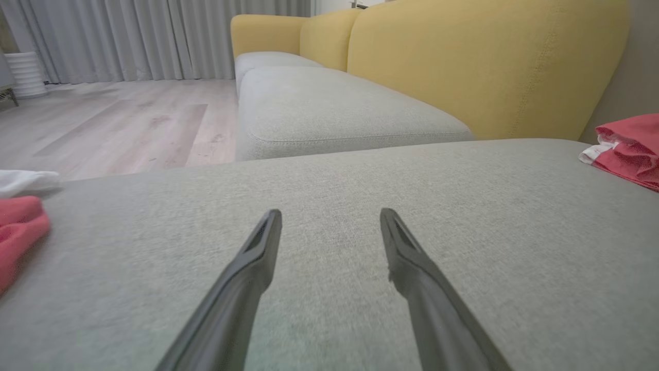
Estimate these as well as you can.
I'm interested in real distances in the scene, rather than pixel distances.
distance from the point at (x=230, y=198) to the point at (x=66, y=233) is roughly 0.4 ft
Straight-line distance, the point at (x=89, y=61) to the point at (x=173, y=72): 2.7 ft.
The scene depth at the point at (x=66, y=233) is 0.5 ft.
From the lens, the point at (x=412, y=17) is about 2.9 ft away.
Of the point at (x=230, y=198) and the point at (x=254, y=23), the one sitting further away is the point at (x=254, y=23).
